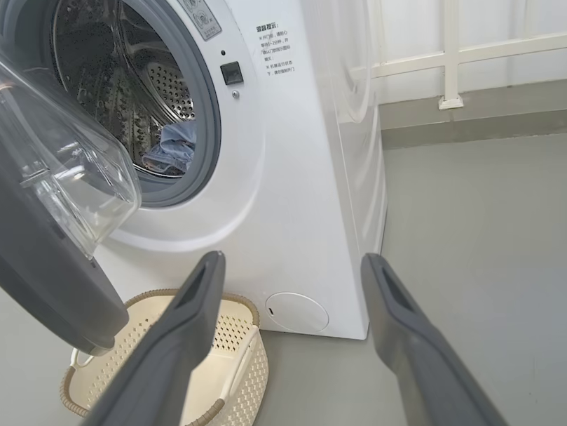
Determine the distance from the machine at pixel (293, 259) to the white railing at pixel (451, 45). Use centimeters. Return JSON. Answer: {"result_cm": 89.4}
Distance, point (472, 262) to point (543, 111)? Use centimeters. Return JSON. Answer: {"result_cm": 58.8}
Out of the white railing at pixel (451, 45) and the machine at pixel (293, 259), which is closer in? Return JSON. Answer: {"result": "machine"}
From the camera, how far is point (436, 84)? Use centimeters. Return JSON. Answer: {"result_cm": 111.7}
